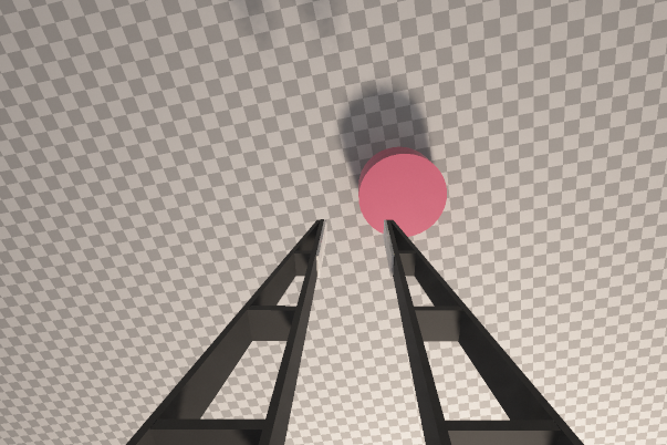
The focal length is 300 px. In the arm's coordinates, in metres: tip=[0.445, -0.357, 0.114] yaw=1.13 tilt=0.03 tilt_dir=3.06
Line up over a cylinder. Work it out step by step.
Cylinder: pixel (402, 190)
Going straight down, the gripper lands at: (356, 189)
Gap right in the image ≈ 0.025 m
Gap up in the image ≈ 0.006 m
Image right, in the arm's axes = (cos(yaw), sin(yaw)) = (cos(1.13), sin(1.13)) = (0.427, 0.904)
Image up, in the arm's axes = (-sin(yaw), cos(yaw)) = (-0.904, 0.427)
Move = gap right × image right + gap up × image up = 0.025 × (0.427, 0.904) + 0.006 × (-0.904, 0.427) = (0.005, 0.025) m
Target = tip + move = (0.445, -0.357) + (0.005, 0.025) = (0.450, -0.332) m
Distance to move = √(0.005² + 0.025²) = 0.025 m
Already lined up (within 0.02 m)? 0.025 ≥ 0.02, so no
